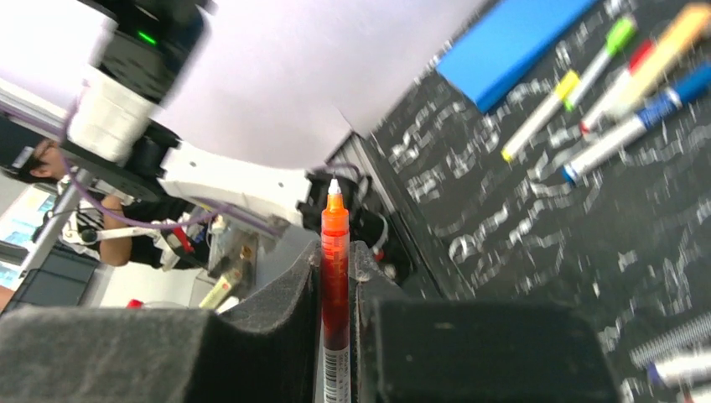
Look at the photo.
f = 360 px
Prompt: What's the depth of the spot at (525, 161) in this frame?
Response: 432 mm or so.

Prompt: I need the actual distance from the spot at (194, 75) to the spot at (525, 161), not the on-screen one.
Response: They're about 569 mm apart.

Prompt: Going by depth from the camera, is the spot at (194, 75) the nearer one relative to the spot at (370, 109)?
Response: yes

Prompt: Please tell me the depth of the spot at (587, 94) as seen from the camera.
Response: The spot at (587, 94) sits about 408 mm away.

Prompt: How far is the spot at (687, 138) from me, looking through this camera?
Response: Depth: 314 mm.

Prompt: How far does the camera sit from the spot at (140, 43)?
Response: 254 mm, roughly.

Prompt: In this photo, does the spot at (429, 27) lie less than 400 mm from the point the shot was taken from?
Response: no

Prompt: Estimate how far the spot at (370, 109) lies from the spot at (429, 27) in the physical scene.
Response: Roughly 194 mm.

